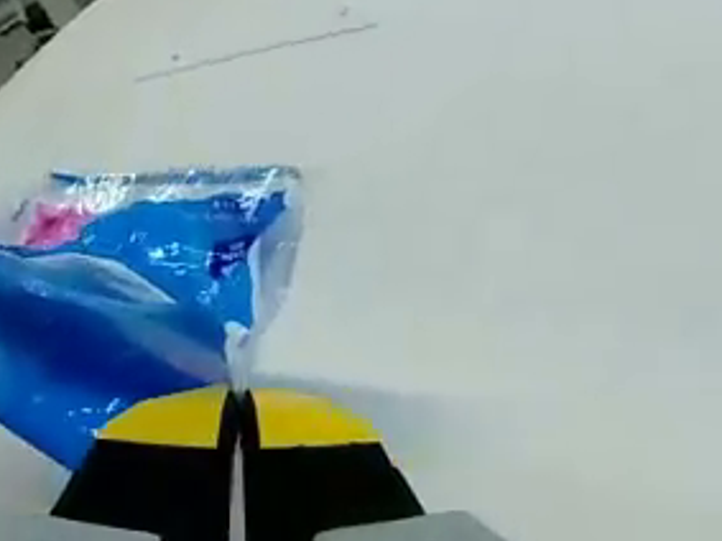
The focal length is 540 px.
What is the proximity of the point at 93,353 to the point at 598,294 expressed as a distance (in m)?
0.19

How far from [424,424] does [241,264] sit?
0.10 m

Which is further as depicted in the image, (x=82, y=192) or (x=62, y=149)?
(x=62, y=149)

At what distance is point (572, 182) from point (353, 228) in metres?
0.11

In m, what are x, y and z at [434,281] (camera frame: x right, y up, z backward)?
(0.033, -0.006, -0.241)

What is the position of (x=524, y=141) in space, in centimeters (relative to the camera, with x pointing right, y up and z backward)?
(8.9, 6.4, -27.4)

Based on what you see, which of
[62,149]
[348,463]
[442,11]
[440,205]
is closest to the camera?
[348,463]

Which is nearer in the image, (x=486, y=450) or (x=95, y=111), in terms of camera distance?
(x=486, y=450)

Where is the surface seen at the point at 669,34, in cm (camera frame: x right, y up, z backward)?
(20.7, 13.1, -28.0)

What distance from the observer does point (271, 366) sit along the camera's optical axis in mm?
240

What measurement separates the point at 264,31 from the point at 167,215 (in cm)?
39.1

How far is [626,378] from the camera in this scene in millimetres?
183

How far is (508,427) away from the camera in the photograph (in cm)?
18.9

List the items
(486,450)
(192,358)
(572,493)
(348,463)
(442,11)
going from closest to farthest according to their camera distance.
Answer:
(348,463) → (192,358) → (572,493) → (486,450) → (442,11)

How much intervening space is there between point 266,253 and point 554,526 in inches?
5.26

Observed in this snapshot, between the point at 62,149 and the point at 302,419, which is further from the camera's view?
the point at 62,149

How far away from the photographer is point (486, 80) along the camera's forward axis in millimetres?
316

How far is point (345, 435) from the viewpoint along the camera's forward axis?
0.10 meters

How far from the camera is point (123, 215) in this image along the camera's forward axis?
16.3 cm

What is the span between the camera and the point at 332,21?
1.455ft

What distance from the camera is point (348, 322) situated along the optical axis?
243 millimetres

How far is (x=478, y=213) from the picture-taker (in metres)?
0.26

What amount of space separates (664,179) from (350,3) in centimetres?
34.7
